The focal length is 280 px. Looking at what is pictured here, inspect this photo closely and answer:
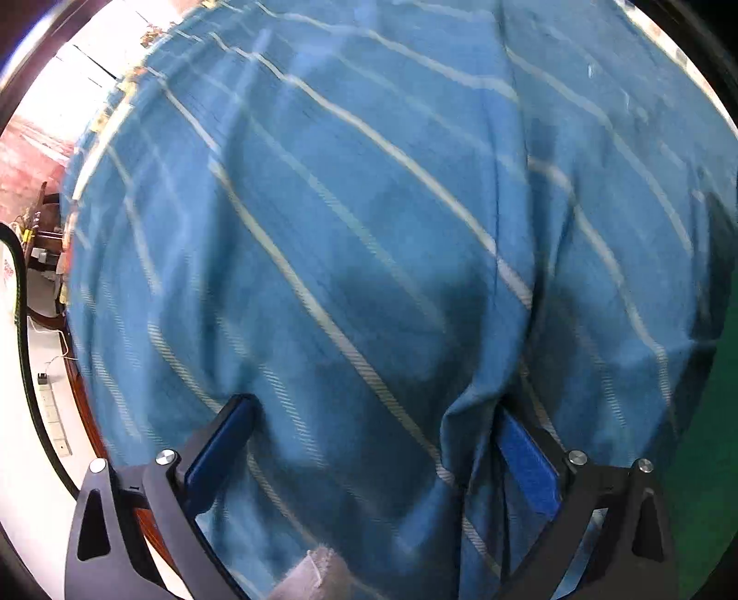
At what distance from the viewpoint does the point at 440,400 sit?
9.6cm

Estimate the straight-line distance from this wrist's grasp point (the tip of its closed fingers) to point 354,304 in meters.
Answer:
0.049

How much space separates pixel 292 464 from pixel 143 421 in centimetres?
7.8

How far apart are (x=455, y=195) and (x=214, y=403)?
126mm

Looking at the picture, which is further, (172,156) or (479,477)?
(172,156)

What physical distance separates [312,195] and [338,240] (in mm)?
23

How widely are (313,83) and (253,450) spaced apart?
17.5 cm

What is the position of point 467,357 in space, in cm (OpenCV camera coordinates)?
(3.3, 1.7, 9.6)

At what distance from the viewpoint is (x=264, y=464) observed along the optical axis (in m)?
0.096

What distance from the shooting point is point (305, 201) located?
0.105 metres

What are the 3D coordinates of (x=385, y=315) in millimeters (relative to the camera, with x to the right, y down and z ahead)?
(4, 2, 97)

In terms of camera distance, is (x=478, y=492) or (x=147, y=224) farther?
(x=147, y=224)

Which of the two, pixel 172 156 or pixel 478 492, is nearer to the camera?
pixel 478 492

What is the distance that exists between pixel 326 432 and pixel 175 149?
0.181 metres

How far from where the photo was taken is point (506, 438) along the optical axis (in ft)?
0.279

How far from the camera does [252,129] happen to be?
11.1 centimetres

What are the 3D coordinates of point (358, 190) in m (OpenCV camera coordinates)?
(-0.006, -0.046, 0.103)

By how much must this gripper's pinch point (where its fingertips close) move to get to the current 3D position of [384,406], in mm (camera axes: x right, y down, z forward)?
(4, 0, -34)

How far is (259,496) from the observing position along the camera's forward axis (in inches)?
3.59

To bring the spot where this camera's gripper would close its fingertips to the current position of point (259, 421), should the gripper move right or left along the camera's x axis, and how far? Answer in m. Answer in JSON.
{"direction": "left", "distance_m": 0.043}

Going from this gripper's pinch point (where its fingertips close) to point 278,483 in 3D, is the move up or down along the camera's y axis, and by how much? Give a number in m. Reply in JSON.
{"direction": "down", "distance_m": 0.035}

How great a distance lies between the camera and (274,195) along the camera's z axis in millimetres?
107

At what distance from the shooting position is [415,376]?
97mm

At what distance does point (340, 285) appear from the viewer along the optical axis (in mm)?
100

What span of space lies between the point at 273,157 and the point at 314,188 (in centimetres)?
2.9
